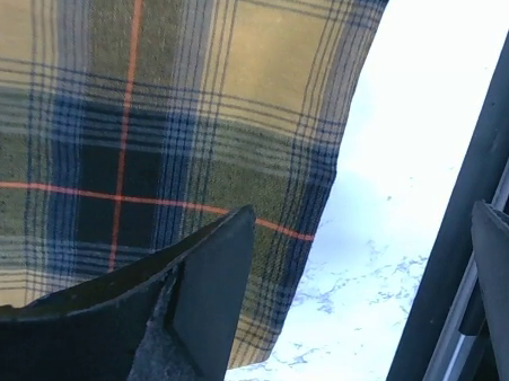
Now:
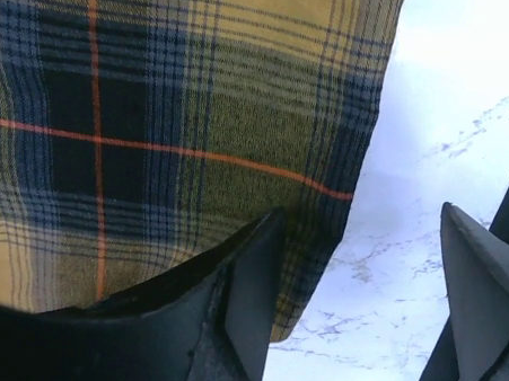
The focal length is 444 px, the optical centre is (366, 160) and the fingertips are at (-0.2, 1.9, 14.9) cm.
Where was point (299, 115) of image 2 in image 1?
[277, 176]
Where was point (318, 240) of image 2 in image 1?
[288, 277]
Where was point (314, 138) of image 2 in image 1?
[288, 193]
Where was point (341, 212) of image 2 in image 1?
[306, 251]
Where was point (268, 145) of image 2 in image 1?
[252, 200]
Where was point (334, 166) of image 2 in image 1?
[303, 214]
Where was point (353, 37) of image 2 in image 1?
[319, 119]
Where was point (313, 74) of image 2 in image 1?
[288, 146]
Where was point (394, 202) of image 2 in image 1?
[350, 243]
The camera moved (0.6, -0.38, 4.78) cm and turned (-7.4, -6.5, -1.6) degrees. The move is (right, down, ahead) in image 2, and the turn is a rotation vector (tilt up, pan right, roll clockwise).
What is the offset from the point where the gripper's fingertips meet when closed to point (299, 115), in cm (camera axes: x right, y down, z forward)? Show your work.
Same point in image 1: (277, 176)
Lens distortion: small
Corrected for the turn = (277, 176) rotated by (7.4, 6.5, 1.6) degrees = (329, 117)
Disparity in x = 329 - 299 = 30 px
Pixels from centre = 329 - 366 = -37 px
Depth = (focal length * move right - pixels from centre * move ahead) / disparity = (444 * 0.6 - (-37) * 4.78) / 30 = (266.4 - (-176.86)) / 30 = 443.26 / 30 = 14.8 cm
Right of the camera = (x - centre x) * depth / focal length = (299 - 366) * 14.8 / 444 = -2.2 cm
Down from the camera = (y - centre y) * depth / focal length = (115 - 160) * 14.8 / 444 = -1.5 cm
Offset = (right, down, depth) - fingertips = (-2.2, -1.5, 14.8) - (-0.2, 1.9, 14.9) = (-2.0, -3.4, -0.1) cm
Between the fingers? no
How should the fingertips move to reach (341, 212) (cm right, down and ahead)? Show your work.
Same point in image 1: (306, 251)
Lens distortion: small
Corrected for the turn = (306, 251) rotated by (7.4, 6.5, 1.6) degrees = (356, 191)
Disparity in y = 191 - 212 = -21 px
Pixels from centre = 191 - 160 = 31 px
Depth = (focal length * move down - pixels from centre * move ahead) / disparity = (444 * (-0.38) - 31 * 4.78) / (-21) = (-168.72 - 148.18) / (-21) = -316.9 / (-21) = 15.1 cm
Right of the camera = (x - centre x) * depth / focal length = (341 - 366) * 15.1 / 444 = -0.9 cm
Down from the camera = (y - centre y) * depth / focal length = (212 - 160) * 15.1 / 444 = 1.8 cm
Offset = (right, down, depth) - fingertips = (-0.9, 1.8, 15.1) - (-0.2, 1.9, 14.9) = (-0.7, -0.1, 0.2) cm
Between the fingers? yes
